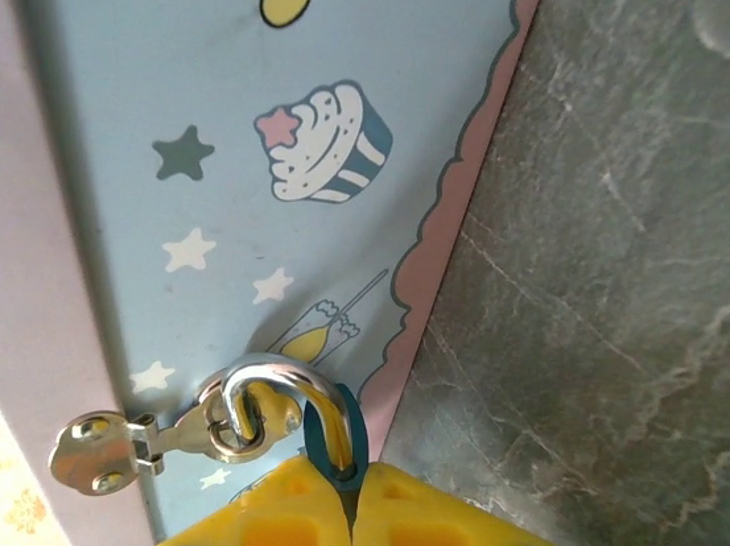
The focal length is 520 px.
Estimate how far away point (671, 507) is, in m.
0.066
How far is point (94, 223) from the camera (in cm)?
6.2
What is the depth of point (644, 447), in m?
0.068
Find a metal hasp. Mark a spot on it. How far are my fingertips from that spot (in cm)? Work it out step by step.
Where the fingertips would meet: pixel (359, 491), depth ≈ 9.3 cm
Metal hasp: pixel (244, 408), depth ≈ 9.0 cm
Forward = object depth − fingertip depth = 9.0 − 9.3 = -0.3 cm
Right of the fingertips ≈ -2.0 cm
Down from the fingertips ≈ -1.6 cm
Total distance = √(forward² + right² + down²) = √((-0.3)² + (-2.0)² + (-1.6)²) = 2.6 cm
